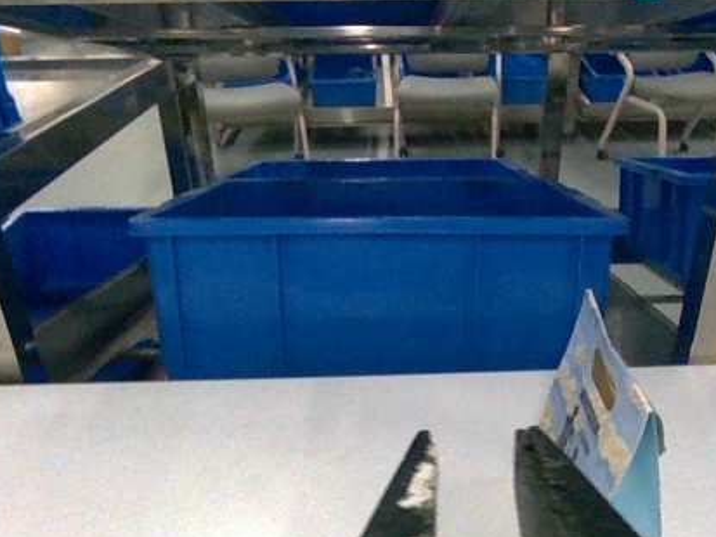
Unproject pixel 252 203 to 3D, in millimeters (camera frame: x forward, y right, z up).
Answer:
(1011, -148, 92)

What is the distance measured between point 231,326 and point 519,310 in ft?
0.928

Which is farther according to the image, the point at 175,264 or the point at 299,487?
the point at 175,264

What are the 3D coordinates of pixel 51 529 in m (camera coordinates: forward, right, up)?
(0.480, -0.207, -0.177)

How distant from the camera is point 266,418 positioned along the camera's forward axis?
582 millimetres

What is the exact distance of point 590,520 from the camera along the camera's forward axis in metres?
0.074

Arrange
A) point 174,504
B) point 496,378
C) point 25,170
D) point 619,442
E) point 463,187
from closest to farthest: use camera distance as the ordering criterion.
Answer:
point 619,442 < point 174,504 < point 496,378 < point 25,170 < point 463,187

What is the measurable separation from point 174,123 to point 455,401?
0.910 metres

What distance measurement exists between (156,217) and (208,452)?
0.272m

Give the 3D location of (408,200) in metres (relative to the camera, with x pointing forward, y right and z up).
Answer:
(1.005, 0.073, 0.098)

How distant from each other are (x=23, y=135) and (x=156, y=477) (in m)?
0.487

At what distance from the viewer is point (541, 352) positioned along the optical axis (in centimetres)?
68.8

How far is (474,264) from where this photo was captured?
66.2cm

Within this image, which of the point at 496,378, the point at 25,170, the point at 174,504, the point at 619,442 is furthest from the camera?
the point at 25,170

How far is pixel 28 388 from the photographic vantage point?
627mm

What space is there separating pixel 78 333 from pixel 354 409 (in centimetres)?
44.5

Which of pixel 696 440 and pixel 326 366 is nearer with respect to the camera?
pixel 696 440

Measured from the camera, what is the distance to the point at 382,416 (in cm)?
57.6

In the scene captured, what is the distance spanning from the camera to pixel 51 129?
0.864 meters

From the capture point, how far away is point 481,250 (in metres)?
0.658

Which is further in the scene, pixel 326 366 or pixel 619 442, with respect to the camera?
pixel 326 366

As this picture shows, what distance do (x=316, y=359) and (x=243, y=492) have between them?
0.697 ft

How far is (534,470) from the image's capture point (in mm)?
95
